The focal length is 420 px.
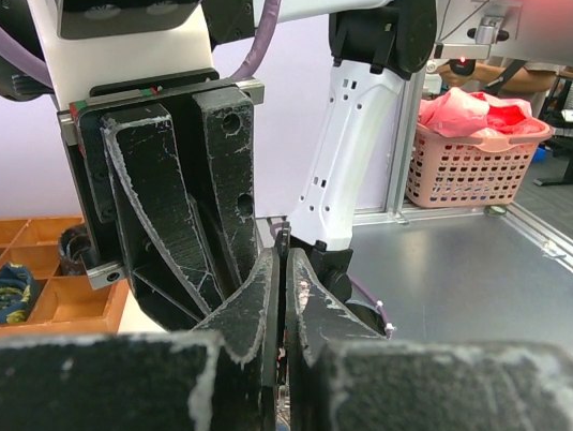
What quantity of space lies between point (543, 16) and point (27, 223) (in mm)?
1045

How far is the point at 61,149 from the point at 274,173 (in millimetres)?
355

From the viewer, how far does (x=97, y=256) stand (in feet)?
0.623

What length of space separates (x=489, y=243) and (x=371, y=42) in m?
0.514

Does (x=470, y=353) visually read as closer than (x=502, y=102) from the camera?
Yes

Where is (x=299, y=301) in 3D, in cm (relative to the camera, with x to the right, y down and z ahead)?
(0.3, 1.9, 9.5)

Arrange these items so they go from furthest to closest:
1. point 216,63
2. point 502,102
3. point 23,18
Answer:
1. point 502,102
2. point 216,63
3. point 23,18

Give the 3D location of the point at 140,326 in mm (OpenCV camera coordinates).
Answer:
(-189, 144, 547)

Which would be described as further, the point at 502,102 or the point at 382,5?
the point at 502,102

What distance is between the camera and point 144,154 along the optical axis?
0.455 feet

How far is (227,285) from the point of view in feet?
0.550

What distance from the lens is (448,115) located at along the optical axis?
2.426 feet

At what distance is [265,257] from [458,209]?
0.813m

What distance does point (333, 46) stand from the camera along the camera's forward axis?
420 mm

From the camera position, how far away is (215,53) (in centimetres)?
64.1

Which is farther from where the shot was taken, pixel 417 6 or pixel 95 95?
pixel 417 6

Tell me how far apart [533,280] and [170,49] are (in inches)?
27.30

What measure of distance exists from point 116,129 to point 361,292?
537mm

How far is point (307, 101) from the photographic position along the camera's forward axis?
0.719 meters

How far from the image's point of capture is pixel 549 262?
70.9cm

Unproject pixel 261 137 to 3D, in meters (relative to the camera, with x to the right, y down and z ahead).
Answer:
(-0.043, -0.137, 0.734)

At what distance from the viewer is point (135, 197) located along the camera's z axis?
0.469 feet

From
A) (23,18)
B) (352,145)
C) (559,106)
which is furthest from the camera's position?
(559,106)
